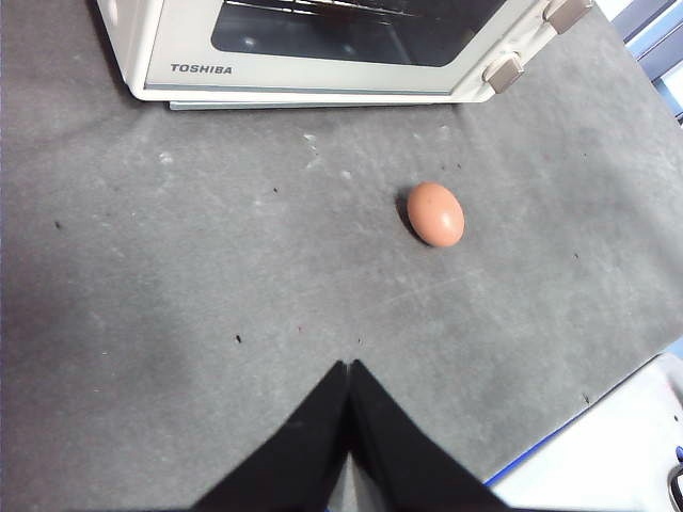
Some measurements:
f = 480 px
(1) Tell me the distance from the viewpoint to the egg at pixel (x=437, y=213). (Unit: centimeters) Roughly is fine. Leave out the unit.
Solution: 41
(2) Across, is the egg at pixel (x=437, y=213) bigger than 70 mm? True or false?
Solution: False
